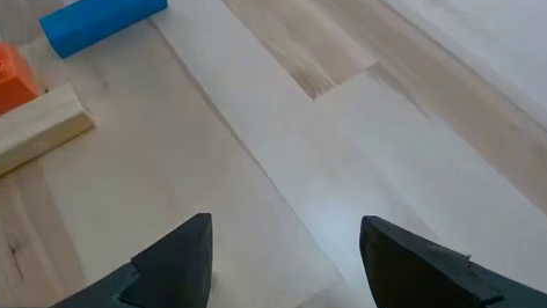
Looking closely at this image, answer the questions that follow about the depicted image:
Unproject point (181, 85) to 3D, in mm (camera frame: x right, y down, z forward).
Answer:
(-52, -39, 210)

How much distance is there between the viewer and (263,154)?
0.18 metres

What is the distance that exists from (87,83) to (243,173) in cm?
11.2

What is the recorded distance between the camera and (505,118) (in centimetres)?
18.7

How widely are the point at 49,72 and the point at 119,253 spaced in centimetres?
12.9

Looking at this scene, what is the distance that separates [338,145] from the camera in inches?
7.30

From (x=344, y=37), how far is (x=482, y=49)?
0.07 meters

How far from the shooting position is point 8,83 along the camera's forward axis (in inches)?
7.75

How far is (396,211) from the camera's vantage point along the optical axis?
6.59 inches

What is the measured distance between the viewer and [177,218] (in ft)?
0.56

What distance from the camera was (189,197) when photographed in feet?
0.58

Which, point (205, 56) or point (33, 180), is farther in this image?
point (205, 56)

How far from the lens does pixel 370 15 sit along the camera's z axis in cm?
22.6

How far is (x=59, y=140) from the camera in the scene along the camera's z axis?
0.19 m

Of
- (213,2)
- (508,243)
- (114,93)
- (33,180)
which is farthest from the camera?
(213,2)

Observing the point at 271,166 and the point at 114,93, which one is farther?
the point at 114,93

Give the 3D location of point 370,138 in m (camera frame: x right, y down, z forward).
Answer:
(0.047, -0.008, 0.186)

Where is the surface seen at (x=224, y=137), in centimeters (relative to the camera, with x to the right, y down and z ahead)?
(-2.5, -0.8, 19.2)

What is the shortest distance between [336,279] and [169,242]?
0.09m

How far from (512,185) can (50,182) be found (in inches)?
8.66

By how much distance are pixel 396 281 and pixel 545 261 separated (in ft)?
0.36

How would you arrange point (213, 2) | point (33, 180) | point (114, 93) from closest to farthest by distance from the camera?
1. point (33, 180)
2. point (114, 93)
3. point (213, 2)

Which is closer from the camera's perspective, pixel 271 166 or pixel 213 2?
pixel 271 166
